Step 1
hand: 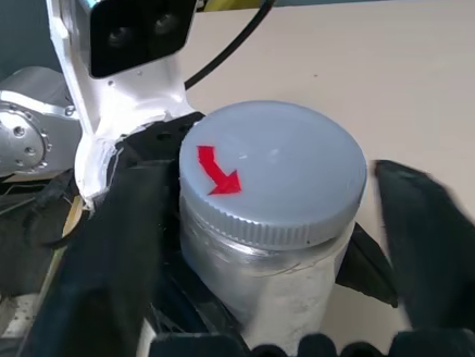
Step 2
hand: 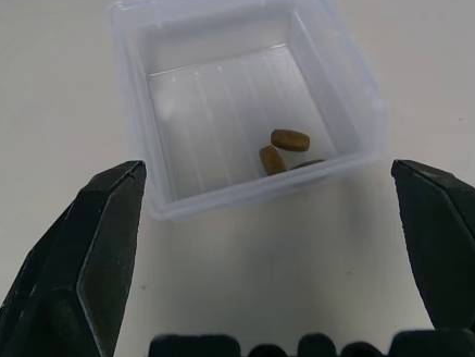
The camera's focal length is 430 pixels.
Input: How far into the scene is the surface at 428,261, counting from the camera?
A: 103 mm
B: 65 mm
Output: A
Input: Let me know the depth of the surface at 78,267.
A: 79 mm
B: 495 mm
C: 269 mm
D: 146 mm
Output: A
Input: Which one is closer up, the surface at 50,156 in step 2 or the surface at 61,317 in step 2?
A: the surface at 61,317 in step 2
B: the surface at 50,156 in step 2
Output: A
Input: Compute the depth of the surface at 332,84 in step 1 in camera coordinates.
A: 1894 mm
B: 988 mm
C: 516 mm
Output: C
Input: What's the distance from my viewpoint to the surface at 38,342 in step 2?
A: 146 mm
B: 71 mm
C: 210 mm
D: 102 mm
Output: B
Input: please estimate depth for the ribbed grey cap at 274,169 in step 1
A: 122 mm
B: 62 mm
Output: A
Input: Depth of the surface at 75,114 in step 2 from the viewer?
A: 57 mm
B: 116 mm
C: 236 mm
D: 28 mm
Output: C
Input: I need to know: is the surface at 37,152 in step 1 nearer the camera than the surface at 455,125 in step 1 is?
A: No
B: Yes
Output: B
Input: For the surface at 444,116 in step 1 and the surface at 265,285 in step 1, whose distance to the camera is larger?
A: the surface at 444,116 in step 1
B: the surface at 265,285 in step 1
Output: A
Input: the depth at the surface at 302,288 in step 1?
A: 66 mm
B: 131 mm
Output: B
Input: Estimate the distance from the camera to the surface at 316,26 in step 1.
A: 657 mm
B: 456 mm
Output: A
